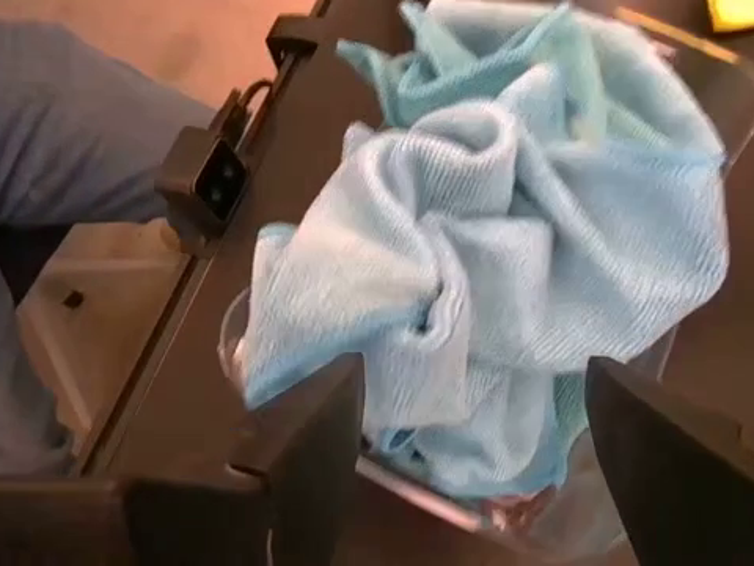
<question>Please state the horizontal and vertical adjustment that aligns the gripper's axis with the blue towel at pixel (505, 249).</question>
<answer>Right: 1.3 centimetres, up: 0.7 centimetres.</answer>
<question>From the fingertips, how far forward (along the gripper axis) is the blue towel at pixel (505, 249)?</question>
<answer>7.0 centimetres.</answer>
